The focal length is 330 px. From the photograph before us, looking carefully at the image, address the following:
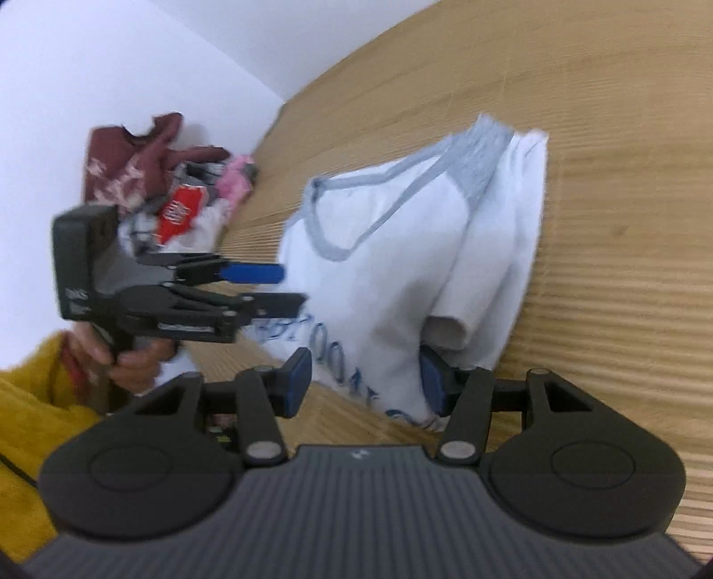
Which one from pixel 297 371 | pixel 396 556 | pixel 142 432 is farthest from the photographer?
pixel 297 371

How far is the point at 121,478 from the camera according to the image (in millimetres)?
45

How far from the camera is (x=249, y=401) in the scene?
3.07 inches

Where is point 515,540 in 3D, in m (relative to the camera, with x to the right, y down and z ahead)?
(0.024, 0.038, 0.037)

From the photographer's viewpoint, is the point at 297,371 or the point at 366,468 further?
the point at 297,371

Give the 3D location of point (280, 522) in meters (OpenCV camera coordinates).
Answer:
(-0.013, 0.036, 0.043)

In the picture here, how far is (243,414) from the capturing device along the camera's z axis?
2.81 inches

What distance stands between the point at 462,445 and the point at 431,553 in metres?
0.028

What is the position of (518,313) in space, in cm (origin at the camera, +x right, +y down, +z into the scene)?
(8.0, 0.8, 15.9)

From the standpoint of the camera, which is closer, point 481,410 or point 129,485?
point 129,485

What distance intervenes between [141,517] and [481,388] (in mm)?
87

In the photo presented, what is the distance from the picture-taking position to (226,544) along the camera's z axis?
3.7cm

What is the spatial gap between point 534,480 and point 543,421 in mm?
20

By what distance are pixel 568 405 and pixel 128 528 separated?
104 mm

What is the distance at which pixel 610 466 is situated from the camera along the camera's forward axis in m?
0.046

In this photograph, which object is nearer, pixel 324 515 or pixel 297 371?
pixel 324 515

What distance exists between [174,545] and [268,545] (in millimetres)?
16

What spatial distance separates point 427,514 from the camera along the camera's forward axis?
0.145 feet

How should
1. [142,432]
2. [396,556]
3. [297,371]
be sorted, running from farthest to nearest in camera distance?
[297,371] > [142,432] > [396,556]

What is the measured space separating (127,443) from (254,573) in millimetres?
45

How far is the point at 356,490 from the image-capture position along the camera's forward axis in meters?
0.051

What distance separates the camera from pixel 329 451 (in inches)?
2.44

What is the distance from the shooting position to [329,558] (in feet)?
0.123
